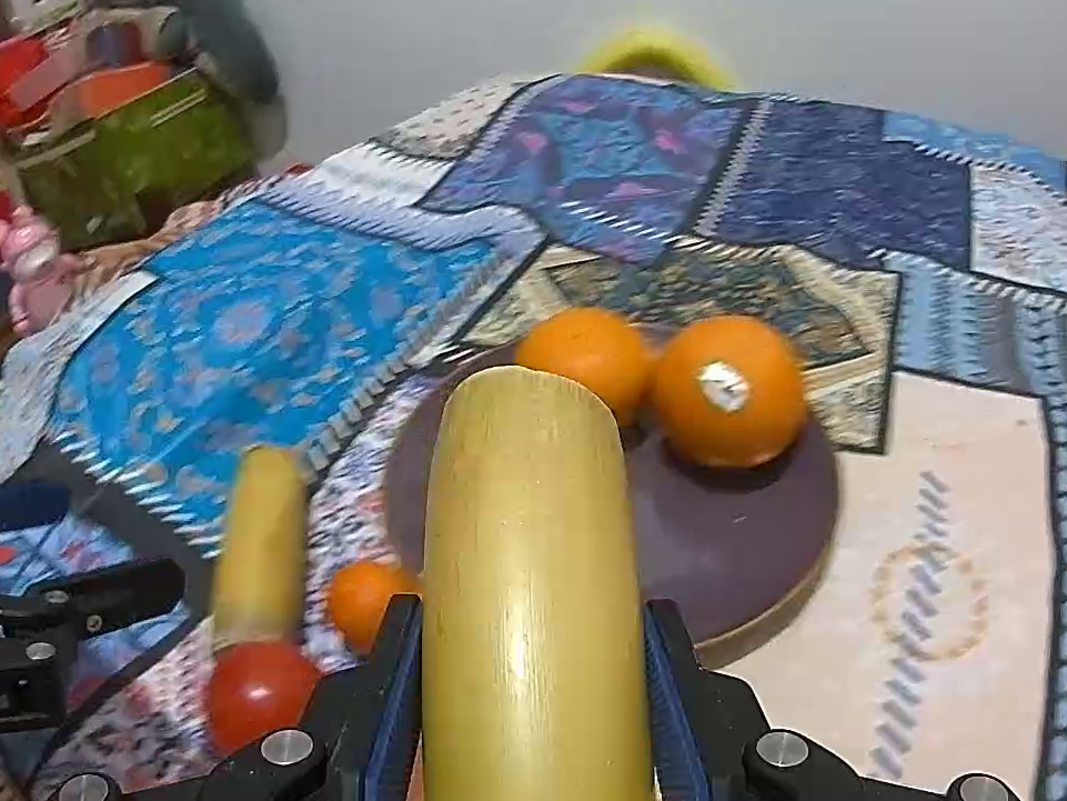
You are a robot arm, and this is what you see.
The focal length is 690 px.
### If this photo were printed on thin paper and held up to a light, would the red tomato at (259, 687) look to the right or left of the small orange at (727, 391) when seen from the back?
right

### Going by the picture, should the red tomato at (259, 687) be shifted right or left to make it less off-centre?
right

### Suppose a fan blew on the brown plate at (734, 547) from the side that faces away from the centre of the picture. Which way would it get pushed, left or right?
left

